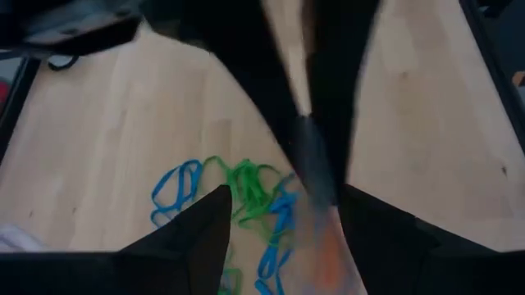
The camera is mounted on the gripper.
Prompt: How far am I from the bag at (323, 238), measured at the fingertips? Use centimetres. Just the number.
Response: 20.7

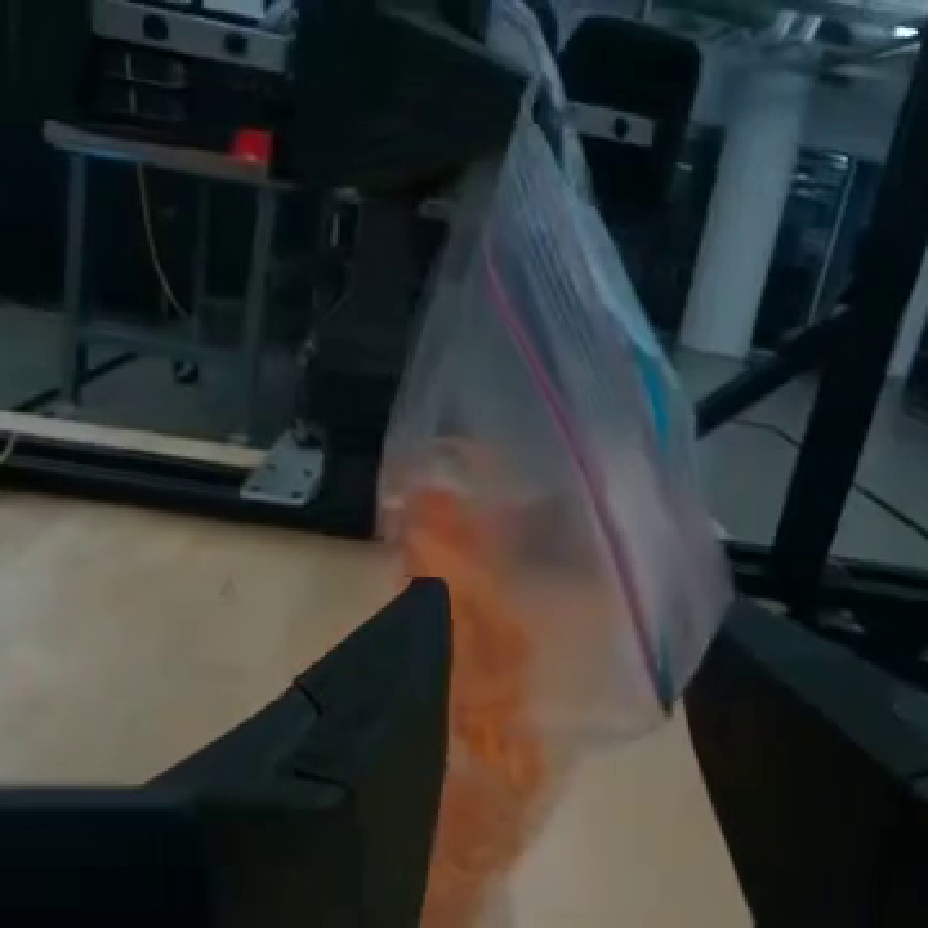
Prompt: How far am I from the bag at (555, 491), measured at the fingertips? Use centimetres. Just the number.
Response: 1.7

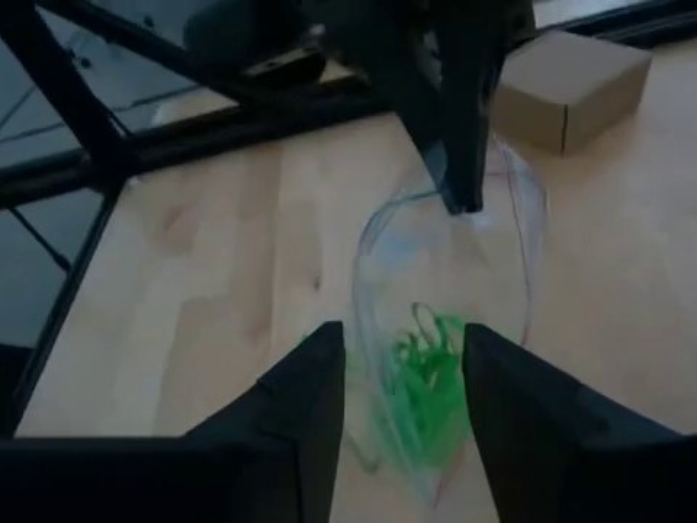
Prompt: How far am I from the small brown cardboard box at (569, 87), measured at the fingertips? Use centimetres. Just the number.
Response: 38.0

